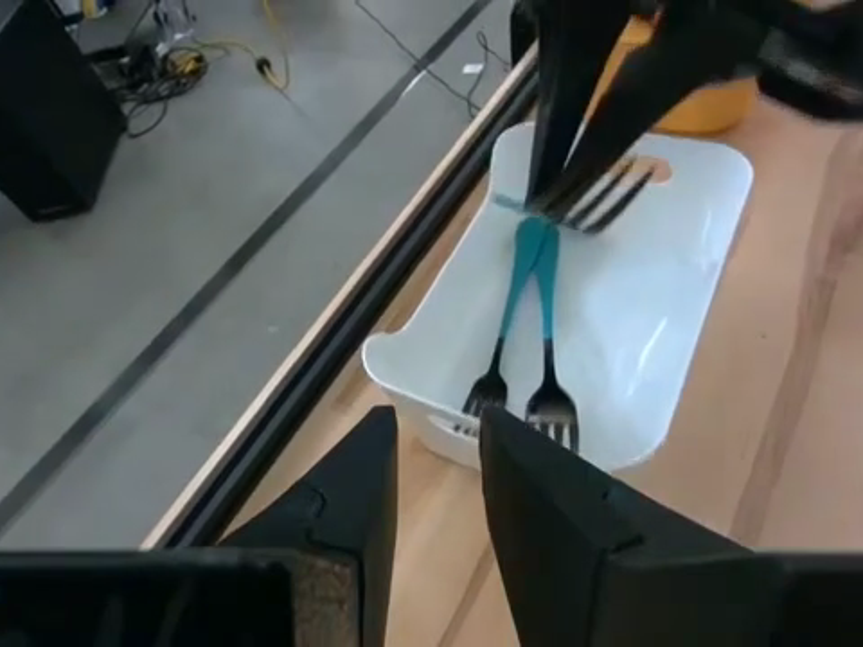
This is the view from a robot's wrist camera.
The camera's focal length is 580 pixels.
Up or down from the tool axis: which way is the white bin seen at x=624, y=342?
down
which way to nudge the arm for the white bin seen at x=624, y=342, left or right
right
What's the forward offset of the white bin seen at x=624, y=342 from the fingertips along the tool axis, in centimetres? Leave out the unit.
21.5
